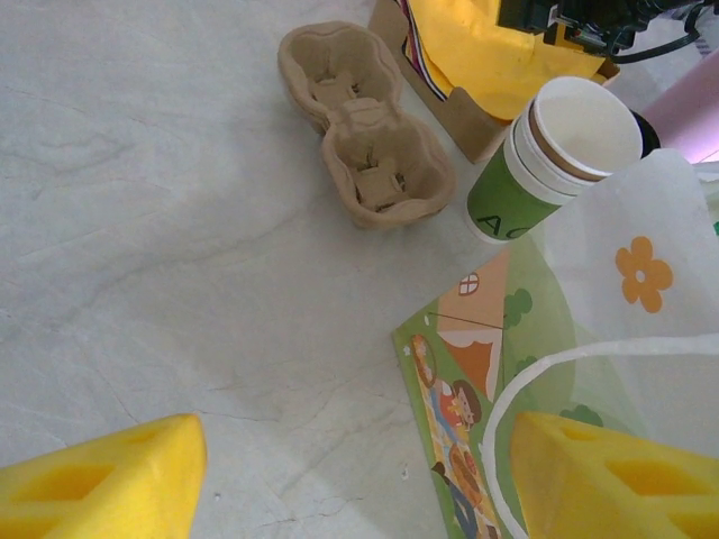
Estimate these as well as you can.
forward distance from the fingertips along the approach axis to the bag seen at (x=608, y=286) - 78 mm.
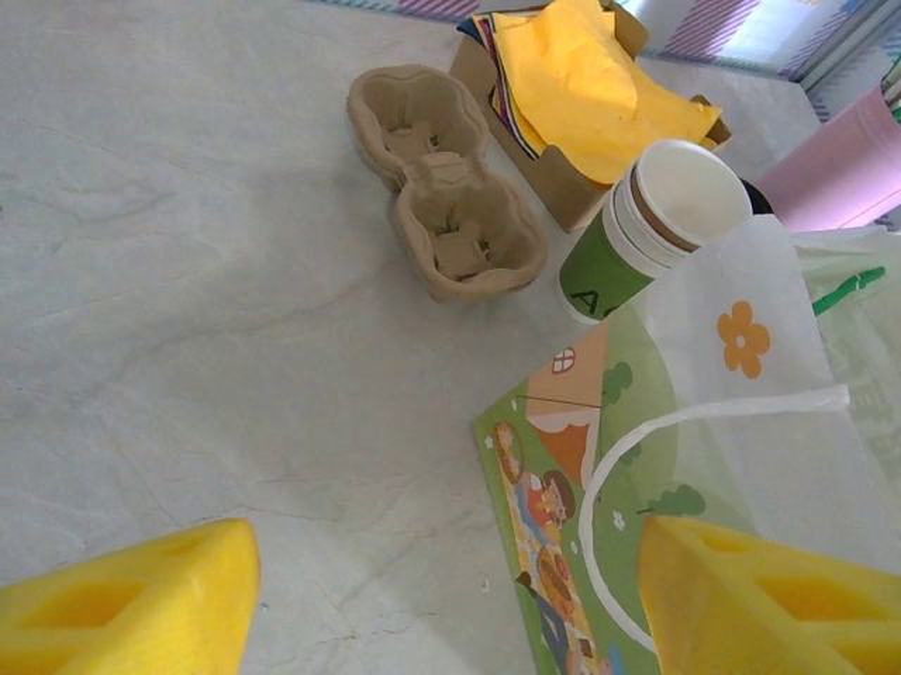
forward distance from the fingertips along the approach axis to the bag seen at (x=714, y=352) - 108 mm.
